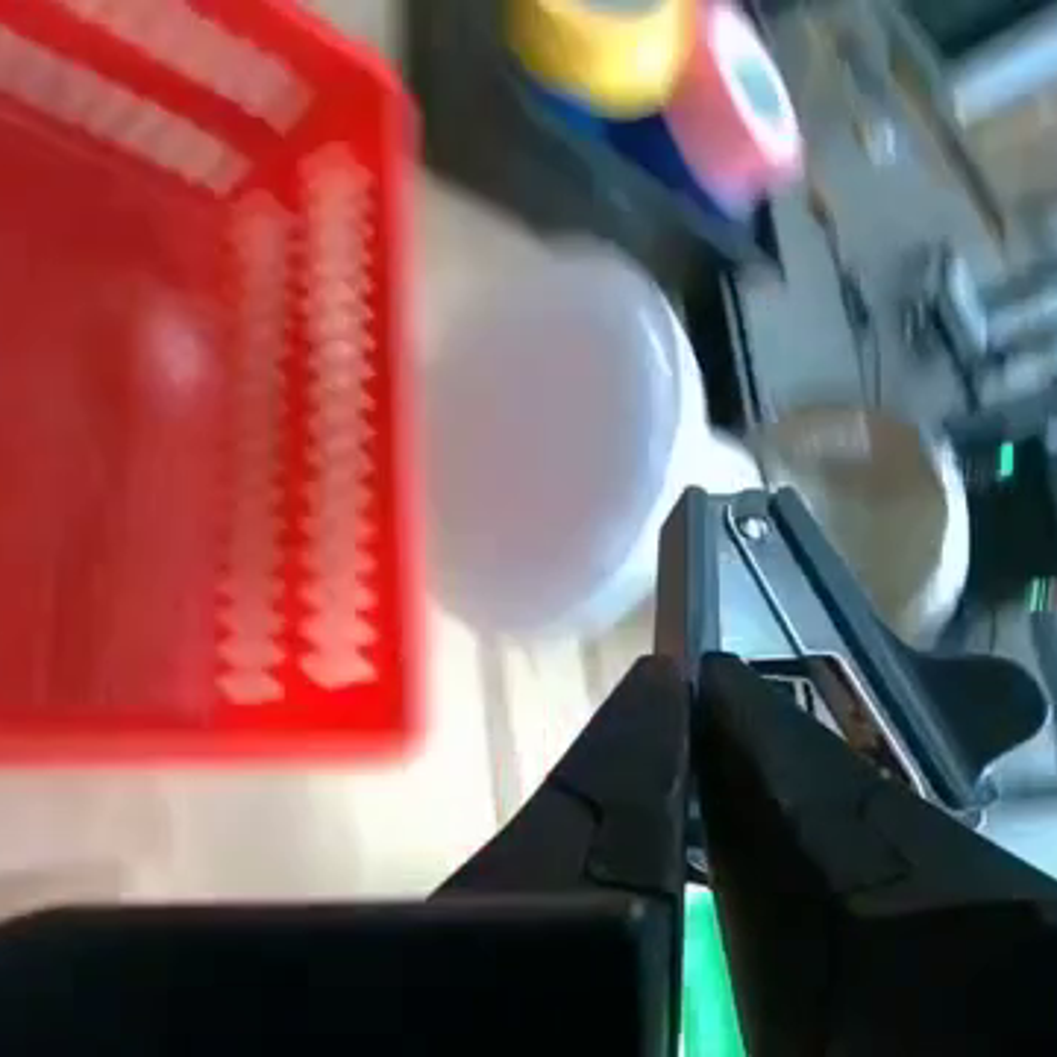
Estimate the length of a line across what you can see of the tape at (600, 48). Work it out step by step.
Real size ~ 5.2 cm
Edge pixels: (521, 58), (685, 58)
Size in pixels = 685 - 521 = 164 px
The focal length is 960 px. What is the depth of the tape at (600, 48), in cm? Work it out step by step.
Depth = focal length * real size / size in pixels = 960 * 5.2 / 164 = 30.4 cm
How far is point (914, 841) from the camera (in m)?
0.065
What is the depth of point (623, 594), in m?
0.211
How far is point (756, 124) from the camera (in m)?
0.326
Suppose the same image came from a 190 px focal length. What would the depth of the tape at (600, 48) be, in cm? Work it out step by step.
Depth = focal length * real size / size in pixels = 190 * 5.2 / 164 = 6.0 cm
